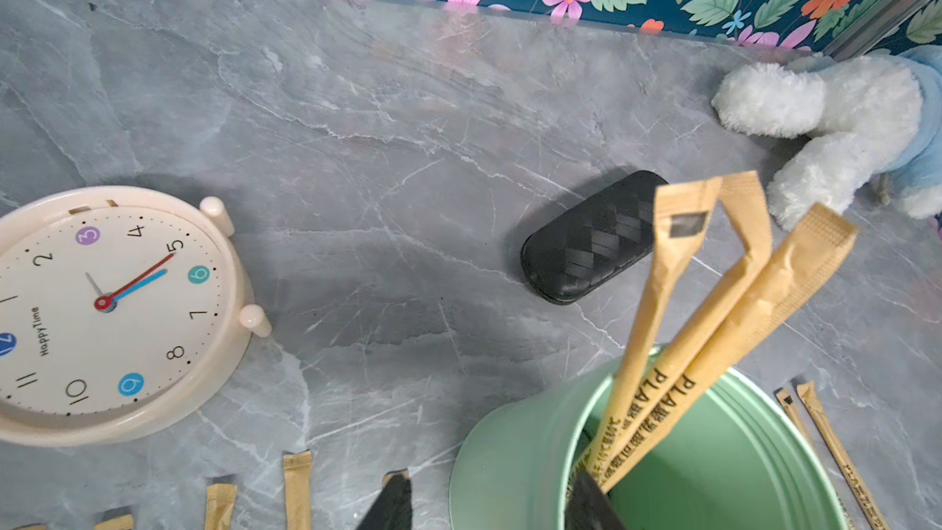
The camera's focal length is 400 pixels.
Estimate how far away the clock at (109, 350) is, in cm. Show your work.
True size ≈ 12.7 cm
Edges: (109, 186), (109, 442)
Size in the image = 442 - 186 = 256 px
Depth = focal length * true size / size in the image = 400 * 12.7 / 256 = 19.8 cm
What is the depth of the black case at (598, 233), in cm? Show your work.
True size ≈ 5.7 cm
Edges: (579, 203), (622, 270)
Size in the image = sqrt((622 - 579)^2 + (270 - 203)^2) = 80 px
Depth = focal length * true size / size in the image = 400 * 5.7 / 80 = 28.5 cm
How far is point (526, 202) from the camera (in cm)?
33.7
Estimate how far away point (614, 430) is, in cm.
13.0
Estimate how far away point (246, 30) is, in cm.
32.4
